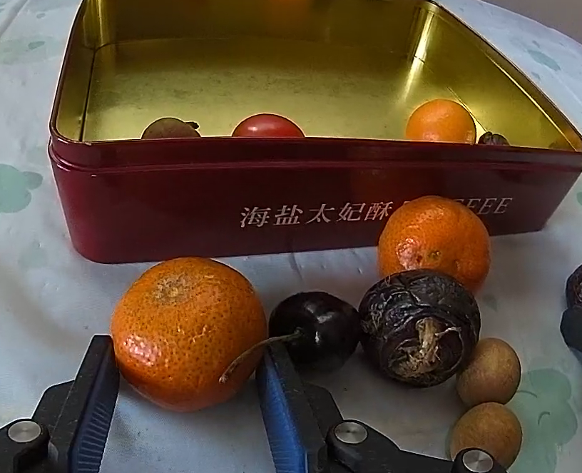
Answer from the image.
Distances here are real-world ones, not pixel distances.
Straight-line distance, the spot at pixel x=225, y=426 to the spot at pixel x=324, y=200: 3.1 inches.
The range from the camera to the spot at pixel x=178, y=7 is 9.5 inches.
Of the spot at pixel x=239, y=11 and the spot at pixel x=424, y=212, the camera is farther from the spot at pixel x=239, y=11.
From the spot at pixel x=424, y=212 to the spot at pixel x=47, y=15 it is 12.2 inches.
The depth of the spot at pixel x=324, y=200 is 5.7 inches.
